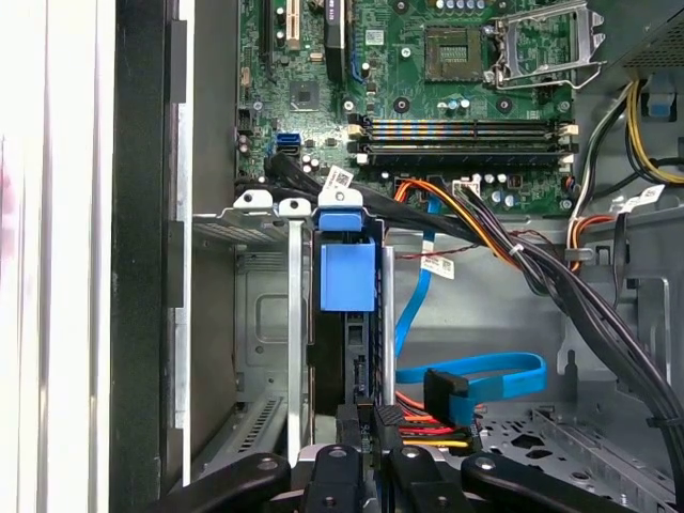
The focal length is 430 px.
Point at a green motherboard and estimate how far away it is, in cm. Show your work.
Position in the image: (419, 58)
Endpoints: (239, 107), (572, 107)
Size in pixels = 572 - 239 = 333 px
Actual size ≈ 24.3 cm
Depth = focal length * actual size / size in pixels = 430 * 24.3 / 333 = 31.4 cm
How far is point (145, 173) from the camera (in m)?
0.152
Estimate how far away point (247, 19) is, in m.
0.314
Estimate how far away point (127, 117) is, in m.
0.152
